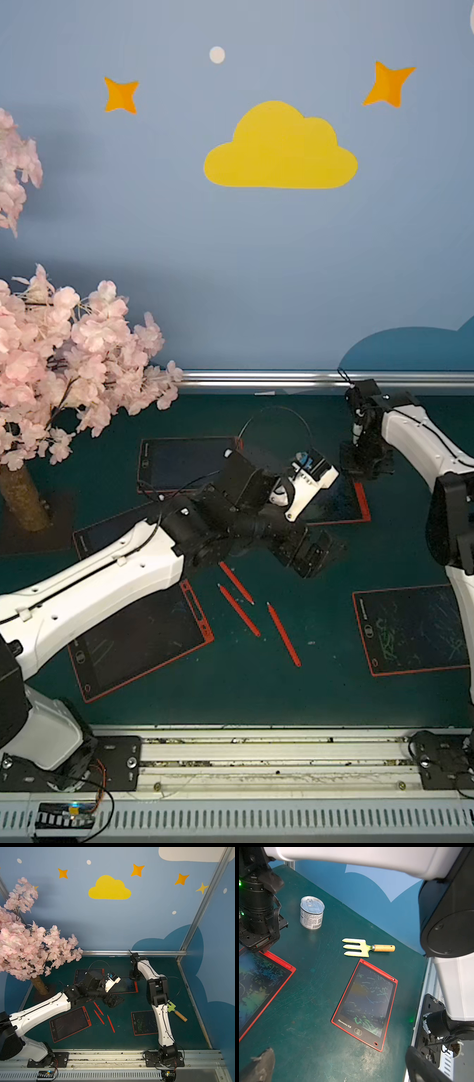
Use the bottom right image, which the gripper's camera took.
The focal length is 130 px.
Does aligning the hand with the can seen at (312, 912) involve moving right? True or false?
Answer: false
The garden fork seen at (357, 947) within 300 mm of the fingers' ends? True or false?
Answer: false
How far ahead of your fingertips is the can seen at (312, 912), counting only the way the gripper faces in millimeters? No need to be exact.
Answer: 358 mm
